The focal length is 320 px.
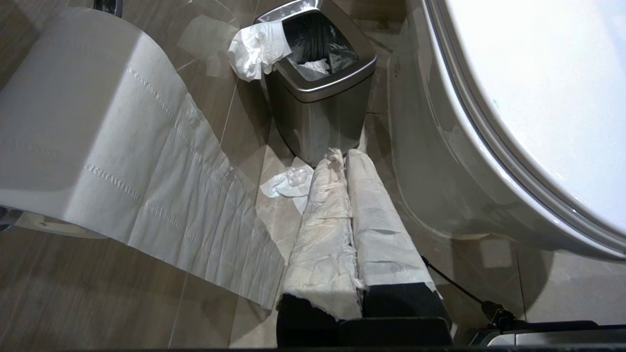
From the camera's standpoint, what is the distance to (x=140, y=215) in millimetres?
177

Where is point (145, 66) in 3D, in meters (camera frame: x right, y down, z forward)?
(-0.090, -0.060, 0.168)

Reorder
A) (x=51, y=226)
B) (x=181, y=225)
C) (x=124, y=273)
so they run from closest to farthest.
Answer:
(x=51, y=226) → (x=181, y=225) → (x=124, y=273)

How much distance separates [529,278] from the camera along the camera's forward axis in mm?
674

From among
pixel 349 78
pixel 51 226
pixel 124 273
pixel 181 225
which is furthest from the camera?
pixel 349 78

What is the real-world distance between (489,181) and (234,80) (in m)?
0.443

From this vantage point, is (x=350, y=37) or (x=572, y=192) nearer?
(x=572, y=192)

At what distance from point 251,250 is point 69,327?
0.194m

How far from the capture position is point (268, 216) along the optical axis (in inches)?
30.24

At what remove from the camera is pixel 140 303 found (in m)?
0.349

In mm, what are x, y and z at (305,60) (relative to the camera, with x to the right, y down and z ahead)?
(-19, -278, 737)

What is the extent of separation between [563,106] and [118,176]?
0.401 meters

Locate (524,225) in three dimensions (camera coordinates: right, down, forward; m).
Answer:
(0.235, 0.050, 0.350)

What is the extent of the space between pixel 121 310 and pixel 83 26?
0.900ft

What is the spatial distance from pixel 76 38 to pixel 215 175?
13.4cm

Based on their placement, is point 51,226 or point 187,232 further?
point 187,232

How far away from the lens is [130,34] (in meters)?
0.161

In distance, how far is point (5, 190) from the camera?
124mm

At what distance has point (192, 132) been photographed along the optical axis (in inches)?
8.66

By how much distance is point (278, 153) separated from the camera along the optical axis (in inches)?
32.86

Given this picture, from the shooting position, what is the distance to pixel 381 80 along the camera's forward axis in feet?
3.063

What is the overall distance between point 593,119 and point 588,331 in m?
0.286

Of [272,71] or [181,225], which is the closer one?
[181,225]
